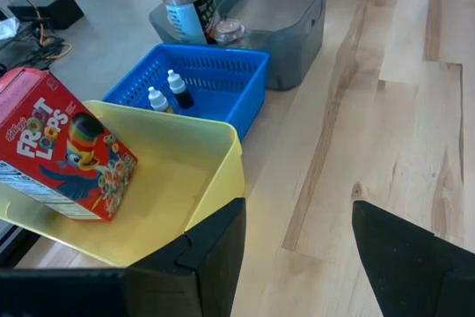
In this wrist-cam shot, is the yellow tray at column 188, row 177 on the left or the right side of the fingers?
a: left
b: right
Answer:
a
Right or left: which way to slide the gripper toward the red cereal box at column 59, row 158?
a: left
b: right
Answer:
a
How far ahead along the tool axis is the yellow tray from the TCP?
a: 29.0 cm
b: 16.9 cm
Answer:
b
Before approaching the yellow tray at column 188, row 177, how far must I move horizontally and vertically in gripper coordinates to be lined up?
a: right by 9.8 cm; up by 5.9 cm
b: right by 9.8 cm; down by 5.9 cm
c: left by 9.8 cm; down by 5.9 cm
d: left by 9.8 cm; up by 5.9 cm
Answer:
c
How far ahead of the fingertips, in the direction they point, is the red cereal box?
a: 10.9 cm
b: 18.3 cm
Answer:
a
